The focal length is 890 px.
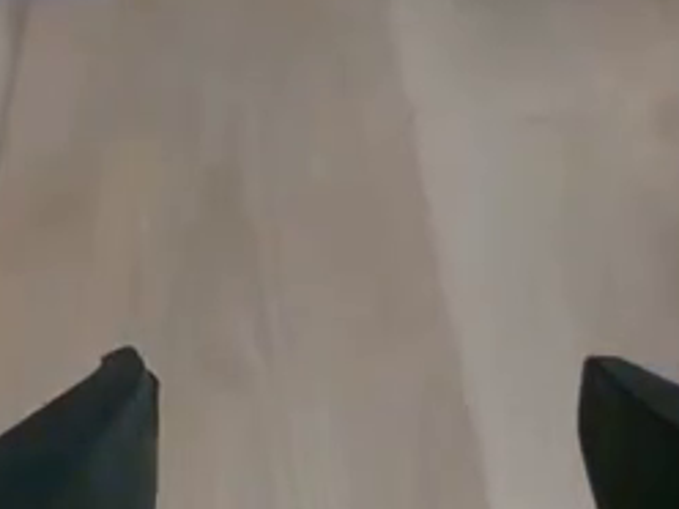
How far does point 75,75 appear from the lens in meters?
0.433

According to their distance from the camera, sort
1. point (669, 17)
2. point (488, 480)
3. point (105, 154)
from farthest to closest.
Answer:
1. point (669, 17)
2. point (105, 154)
3. point (488, 480)

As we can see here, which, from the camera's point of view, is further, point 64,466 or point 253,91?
point 253,91

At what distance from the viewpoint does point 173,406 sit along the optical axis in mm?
317

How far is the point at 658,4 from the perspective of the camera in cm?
45.7

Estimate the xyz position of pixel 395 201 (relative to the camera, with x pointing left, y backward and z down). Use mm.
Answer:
(-23, -377, -23)

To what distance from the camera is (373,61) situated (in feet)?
1.422

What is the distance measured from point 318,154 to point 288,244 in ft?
0.174

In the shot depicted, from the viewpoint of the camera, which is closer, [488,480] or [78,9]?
[488,480]

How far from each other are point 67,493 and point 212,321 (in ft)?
0.890

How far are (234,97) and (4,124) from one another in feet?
0.360

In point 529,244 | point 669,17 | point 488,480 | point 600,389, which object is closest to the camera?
point 600,389

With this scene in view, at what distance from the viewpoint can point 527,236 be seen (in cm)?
36.3

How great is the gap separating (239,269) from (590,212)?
0.477ft

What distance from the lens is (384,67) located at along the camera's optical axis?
0.430m

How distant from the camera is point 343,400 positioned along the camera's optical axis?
31.8 cm

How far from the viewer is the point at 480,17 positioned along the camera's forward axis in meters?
0.453

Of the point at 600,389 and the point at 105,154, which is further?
the point at 105,154

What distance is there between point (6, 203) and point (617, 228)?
0.258 meters

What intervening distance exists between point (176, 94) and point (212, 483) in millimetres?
201

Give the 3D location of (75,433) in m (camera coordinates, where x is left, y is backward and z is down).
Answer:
(0.024, -0.081, 0.017)

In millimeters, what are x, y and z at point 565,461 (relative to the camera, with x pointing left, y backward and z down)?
(-75, -302, 69)

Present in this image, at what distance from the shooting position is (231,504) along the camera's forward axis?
0.294m
